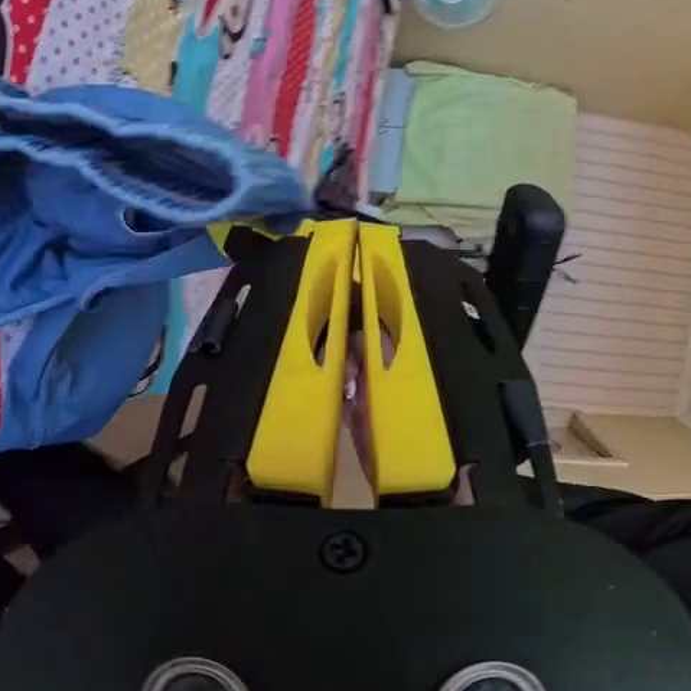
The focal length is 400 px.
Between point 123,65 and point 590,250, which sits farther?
point 590,250

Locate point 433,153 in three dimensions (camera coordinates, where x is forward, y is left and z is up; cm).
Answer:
(251.1, -60.6, 128.6)

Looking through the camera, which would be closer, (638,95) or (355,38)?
(355,38)

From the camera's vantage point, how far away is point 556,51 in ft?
6.128

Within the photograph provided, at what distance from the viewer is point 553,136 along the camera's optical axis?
241.5 centimetres

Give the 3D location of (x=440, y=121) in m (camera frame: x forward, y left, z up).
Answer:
(2.444, -0.661, 1.507)

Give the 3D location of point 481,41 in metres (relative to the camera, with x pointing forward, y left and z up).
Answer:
(1.980, -0.873, 1.876)

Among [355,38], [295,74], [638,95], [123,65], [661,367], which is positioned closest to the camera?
[123,65]

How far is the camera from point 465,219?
270.4 centimetres

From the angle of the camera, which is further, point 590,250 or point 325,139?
point 590,250

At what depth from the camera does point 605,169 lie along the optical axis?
2.650 metres

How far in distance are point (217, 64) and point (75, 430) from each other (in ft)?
2.112

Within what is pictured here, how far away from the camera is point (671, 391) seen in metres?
2.891

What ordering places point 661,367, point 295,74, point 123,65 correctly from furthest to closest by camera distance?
1. point 661,367
2. point 295,74
3. point 123,65

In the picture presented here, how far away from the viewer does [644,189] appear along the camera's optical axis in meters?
2.610

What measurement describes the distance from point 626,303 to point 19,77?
3.644m

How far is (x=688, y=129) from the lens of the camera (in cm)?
229.6

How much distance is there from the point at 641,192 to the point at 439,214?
1782 mm

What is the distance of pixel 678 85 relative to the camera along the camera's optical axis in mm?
1774

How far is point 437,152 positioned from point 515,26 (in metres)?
0.996

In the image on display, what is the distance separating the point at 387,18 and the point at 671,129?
9.133 ft

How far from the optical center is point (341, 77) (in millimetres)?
1181

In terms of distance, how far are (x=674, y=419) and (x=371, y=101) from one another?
11.416 feet
